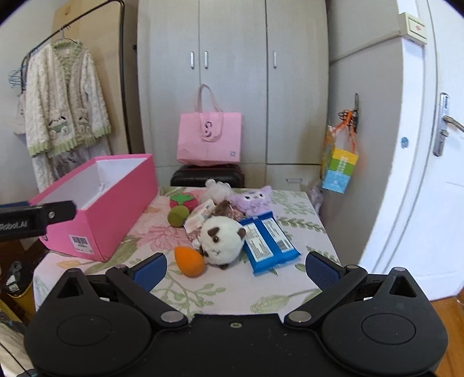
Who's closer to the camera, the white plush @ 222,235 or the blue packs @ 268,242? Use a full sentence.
The white plush @ 222,235 and the blue packs @ 268,242 differ in depth, and the closer of them is the white plush.
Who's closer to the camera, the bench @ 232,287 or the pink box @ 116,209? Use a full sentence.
The bench @ 232,287 and the pink box @ 116,209 differ in depth, and the closer of them is the bench.
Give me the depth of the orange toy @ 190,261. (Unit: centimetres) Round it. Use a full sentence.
From where the picture was taken, the orange toy @ 190,261 is about 30 centimetres away.
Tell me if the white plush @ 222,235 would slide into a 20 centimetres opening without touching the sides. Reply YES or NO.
YES.
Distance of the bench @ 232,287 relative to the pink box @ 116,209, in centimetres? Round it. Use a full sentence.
A string stretched from the pink box @ 116,209 to the bench @ 232,287 would measure 25 centimetres.
